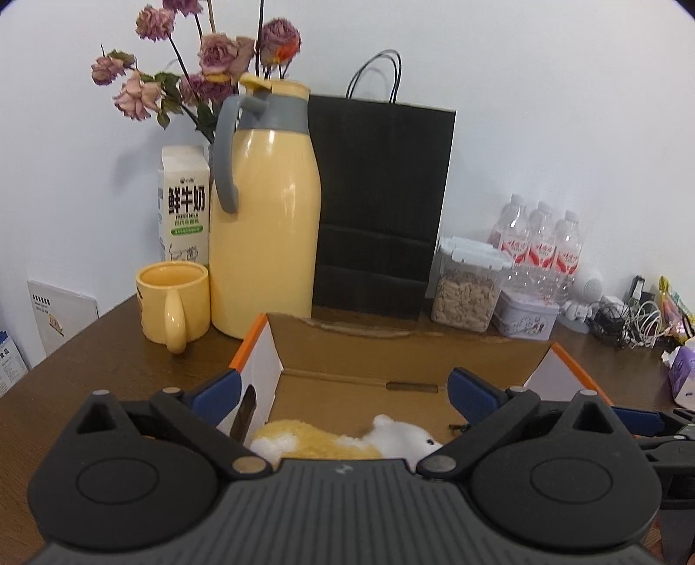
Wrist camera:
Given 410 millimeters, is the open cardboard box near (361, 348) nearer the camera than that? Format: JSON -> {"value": true}
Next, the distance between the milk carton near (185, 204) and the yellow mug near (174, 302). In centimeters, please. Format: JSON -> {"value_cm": 18.5}
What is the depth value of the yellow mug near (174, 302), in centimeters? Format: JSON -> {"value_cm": 30.9}
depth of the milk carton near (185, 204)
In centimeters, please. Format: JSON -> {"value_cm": 42.2}
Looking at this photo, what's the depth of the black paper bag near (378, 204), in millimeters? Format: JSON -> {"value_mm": 461}
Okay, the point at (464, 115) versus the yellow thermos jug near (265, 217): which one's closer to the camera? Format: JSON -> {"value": "yellow thermos jug near (265, 217)"}
